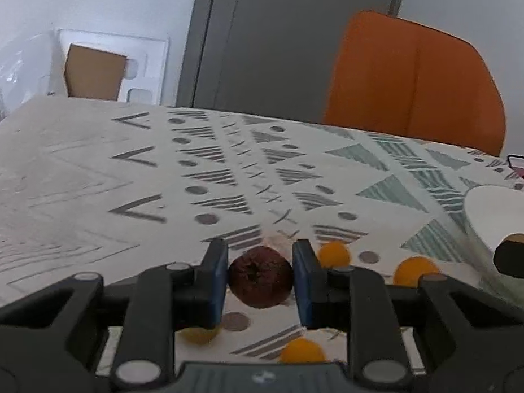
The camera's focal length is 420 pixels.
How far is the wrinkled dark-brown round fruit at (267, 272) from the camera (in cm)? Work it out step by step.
Real size ~ 2.0 cm
Edges: (239, 300), (283, 257)
Size in pixels = sqrt((283 - 239)**2 + (300 - 257)**2) = 62 px
Distance from the camera = focal length * real size / size in pixels = 420 * 2.0 / 62 = 13.5 cm
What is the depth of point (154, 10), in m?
1.532
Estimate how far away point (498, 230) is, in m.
0.383
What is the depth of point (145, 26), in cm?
155.2
